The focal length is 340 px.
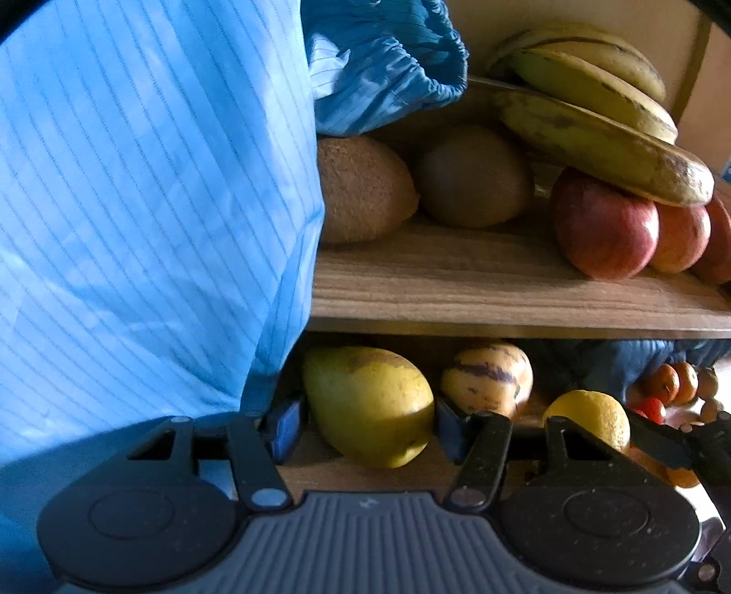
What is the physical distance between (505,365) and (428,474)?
68mm

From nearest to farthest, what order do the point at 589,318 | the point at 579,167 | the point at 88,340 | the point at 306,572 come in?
1. the point at 306,572
2. the point at 88,340
3. the point at 579,167
4. the point at 589,318

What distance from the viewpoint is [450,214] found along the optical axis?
0.502 feet

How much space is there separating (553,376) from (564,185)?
4.29 inches

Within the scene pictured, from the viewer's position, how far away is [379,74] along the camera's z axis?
4.05 inches

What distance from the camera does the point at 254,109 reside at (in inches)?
2.87

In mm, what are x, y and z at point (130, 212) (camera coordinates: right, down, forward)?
(-60, -25, 67)

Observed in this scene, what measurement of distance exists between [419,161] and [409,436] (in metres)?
0.118

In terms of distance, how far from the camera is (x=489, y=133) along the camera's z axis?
13.5 centimetres

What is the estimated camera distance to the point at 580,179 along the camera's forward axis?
0.125m

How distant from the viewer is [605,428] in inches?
4.77

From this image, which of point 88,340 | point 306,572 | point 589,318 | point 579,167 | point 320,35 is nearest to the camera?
point 306,572

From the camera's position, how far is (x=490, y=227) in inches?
6.53

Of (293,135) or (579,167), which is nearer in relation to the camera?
(293,135)

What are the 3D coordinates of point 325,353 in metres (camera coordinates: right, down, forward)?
(-0.018, 0.017, 0.143)

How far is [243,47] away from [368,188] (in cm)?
7.9

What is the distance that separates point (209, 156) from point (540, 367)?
0.636ft

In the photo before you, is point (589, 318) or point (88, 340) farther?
point (589, 318)

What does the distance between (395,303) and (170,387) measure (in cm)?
9.2

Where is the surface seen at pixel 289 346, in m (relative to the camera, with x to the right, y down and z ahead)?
(-0.032, 0.014, 0.135)

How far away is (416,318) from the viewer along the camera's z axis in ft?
0.450

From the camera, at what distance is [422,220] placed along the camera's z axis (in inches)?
6.49
